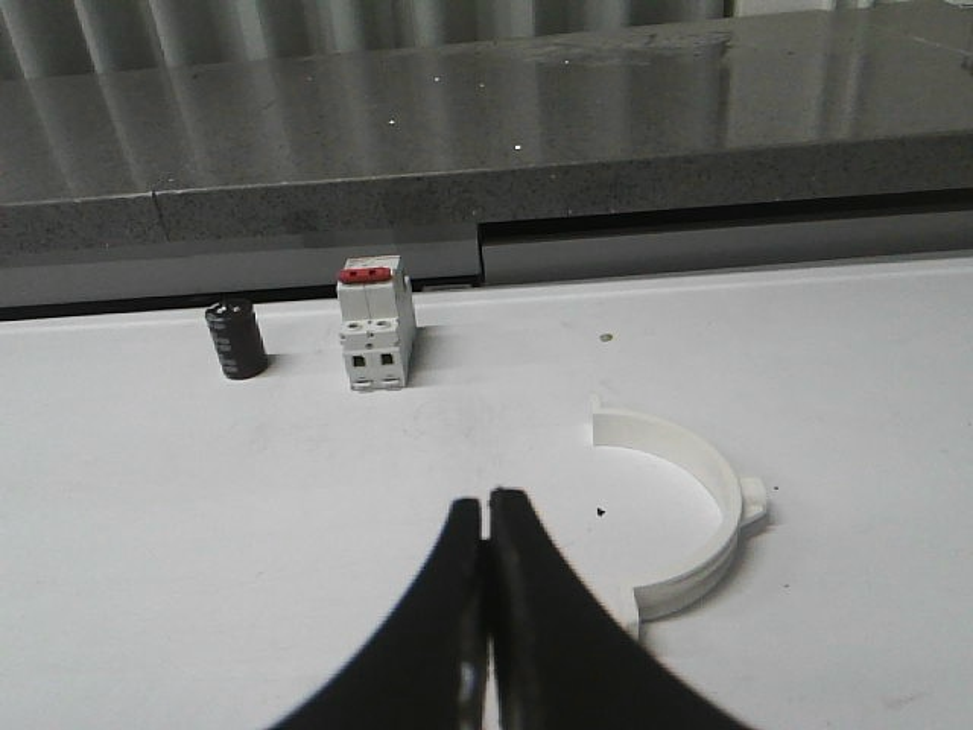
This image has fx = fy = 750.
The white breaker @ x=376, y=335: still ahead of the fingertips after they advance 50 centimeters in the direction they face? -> No
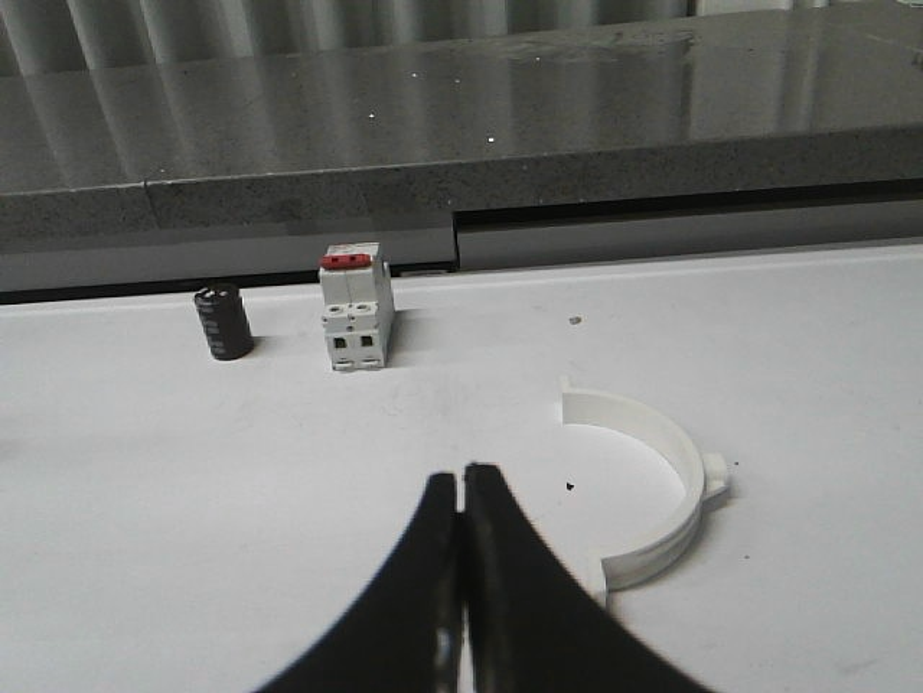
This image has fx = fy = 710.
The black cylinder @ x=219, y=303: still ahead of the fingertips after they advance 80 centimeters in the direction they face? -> No
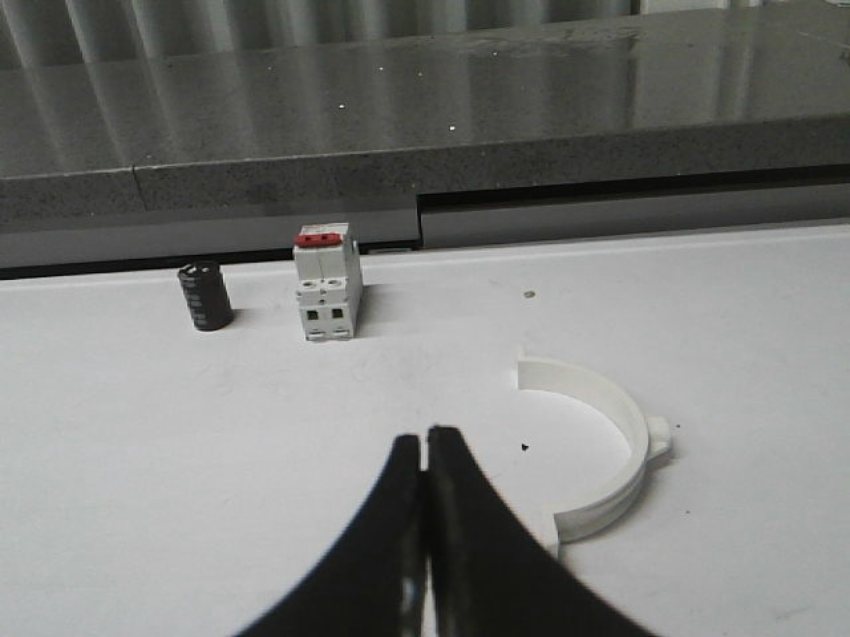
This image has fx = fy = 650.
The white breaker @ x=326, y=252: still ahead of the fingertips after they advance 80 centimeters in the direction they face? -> No
